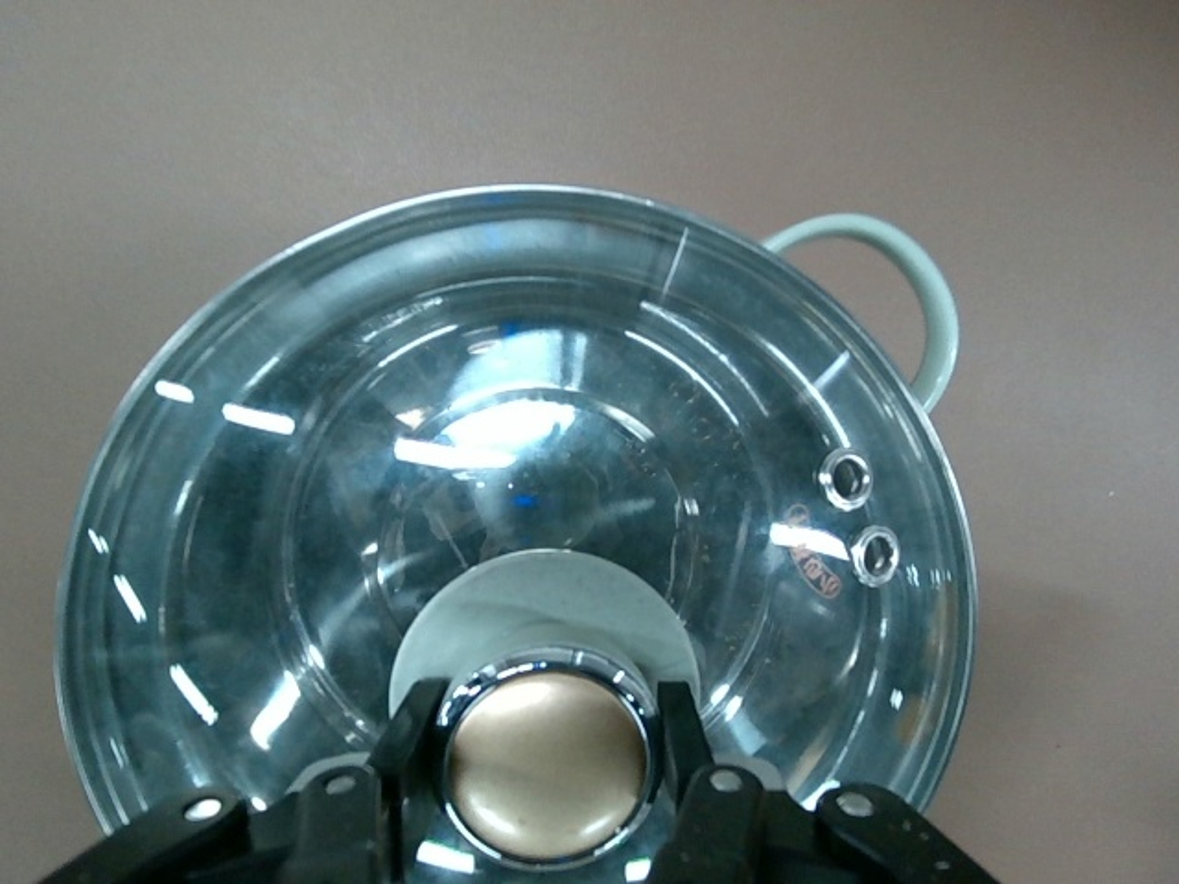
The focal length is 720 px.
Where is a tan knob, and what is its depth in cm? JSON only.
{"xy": [546, 772], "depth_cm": 13.4}
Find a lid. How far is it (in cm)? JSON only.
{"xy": [468, 378], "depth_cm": 20.4}
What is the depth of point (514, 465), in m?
0.21
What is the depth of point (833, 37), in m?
0.31
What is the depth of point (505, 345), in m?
0.20
